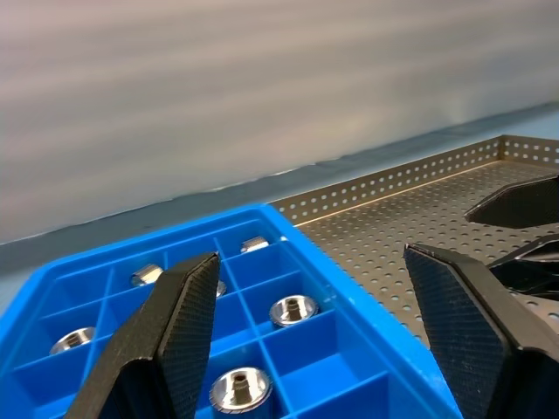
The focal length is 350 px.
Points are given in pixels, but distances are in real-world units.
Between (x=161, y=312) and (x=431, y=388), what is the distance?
0.417 ft

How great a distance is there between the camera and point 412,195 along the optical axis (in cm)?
53.4

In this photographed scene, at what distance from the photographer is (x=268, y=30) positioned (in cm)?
51.9

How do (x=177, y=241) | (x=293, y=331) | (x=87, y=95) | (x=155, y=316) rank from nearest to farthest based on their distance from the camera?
1. (x=155, y=316)
2. (x=293, y=331)
3. (x=177, y=241)
4. (x=87, y=95)

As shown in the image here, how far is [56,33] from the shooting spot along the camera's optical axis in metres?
0.432

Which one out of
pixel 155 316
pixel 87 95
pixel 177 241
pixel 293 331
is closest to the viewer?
pixel 155 316

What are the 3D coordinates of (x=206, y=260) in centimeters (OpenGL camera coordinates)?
(-2.1, -1.4, -9.8)

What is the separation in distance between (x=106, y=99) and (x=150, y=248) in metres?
0.272

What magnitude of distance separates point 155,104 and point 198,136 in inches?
3.04

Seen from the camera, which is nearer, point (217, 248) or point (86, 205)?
point (217, 248)

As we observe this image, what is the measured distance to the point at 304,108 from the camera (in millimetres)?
589

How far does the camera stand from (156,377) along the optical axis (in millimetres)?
63

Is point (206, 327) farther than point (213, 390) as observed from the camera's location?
No

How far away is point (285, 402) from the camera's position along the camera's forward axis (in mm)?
173

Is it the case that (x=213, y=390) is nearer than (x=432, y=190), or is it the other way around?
(x=213, y=390)

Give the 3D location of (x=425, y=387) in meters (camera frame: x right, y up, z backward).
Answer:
(0.063, -0.076, -0.148)

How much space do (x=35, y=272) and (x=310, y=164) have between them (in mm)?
451

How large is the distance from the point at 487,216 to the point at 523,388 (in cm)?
16.2

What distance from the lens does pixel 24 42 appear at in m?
0.424

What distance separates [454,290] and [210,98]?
508 mm

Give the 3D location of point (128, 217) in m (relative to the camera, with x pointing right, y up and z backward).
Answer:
(-0.234, -0.010, -0.534)

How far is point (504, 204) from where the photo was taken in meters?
0.193

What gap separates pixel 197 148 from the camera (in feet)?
1.795
